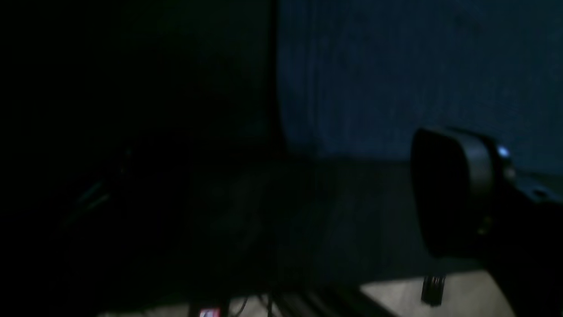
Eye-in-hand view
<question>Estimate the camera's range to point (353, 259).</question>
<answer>5.7 in</answer>
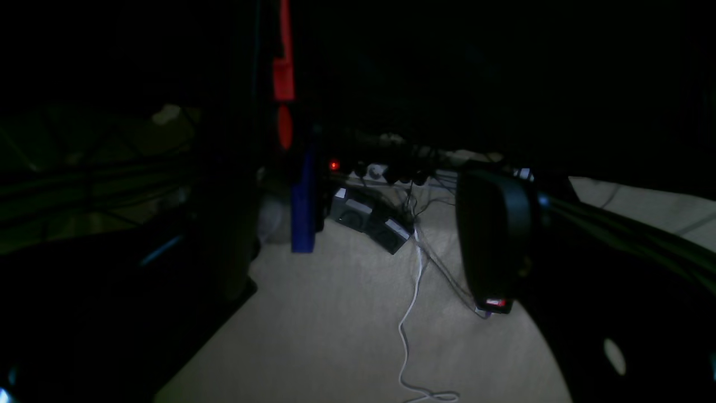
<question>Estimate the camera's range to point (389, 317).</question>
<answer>42.2 in</answer>
